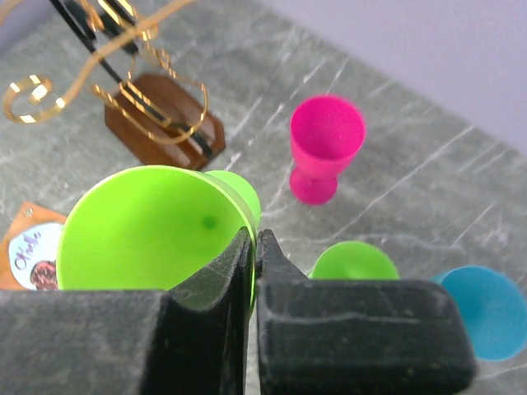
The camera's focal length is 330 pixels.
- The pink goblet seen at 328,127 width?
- 0.075m
